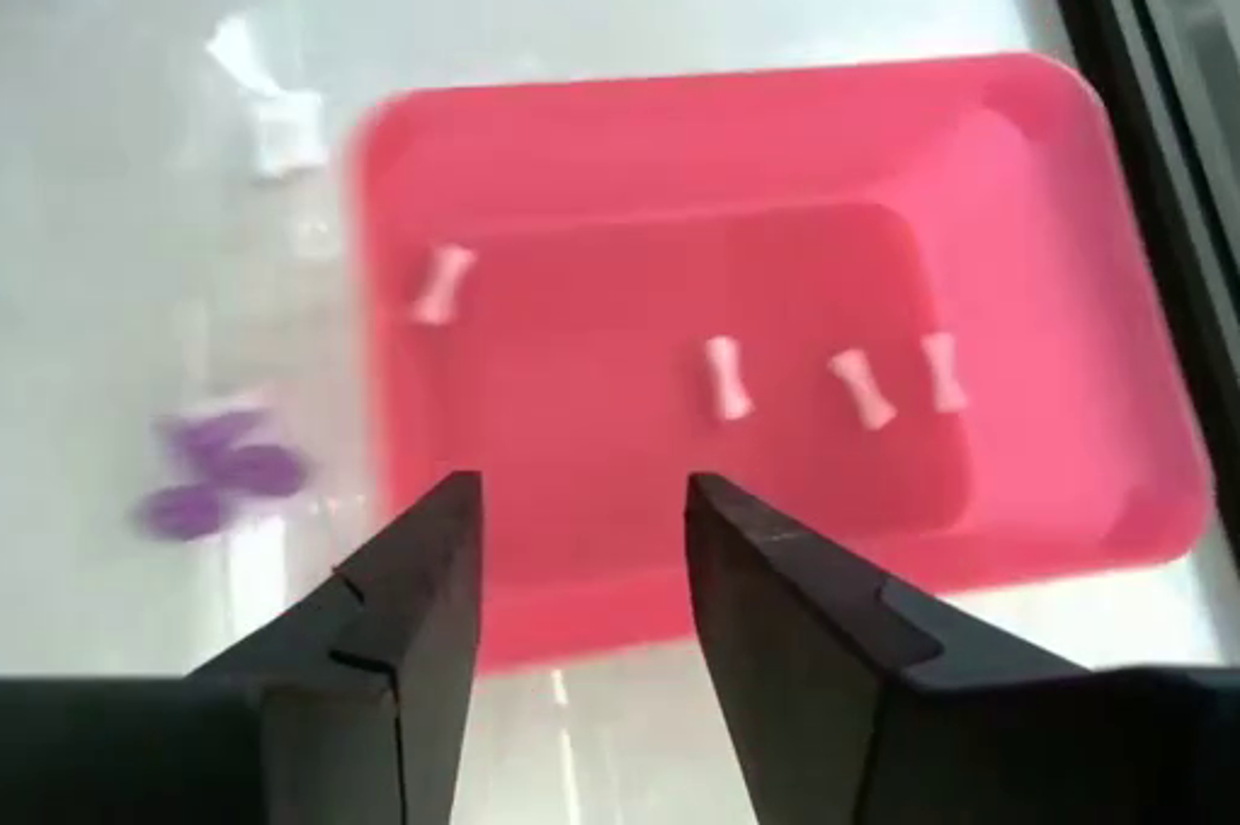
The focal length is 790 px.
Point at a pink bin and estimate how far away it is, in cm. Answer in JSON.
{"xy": [814, 214], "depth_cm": 25.2}
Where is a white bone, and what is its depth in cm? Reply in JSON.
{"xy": [852, 367], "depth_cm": 24.1}
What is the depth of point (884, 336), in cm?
24.8
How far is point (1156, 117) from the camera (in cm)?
26.1
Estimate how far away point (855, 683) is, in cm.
6.5
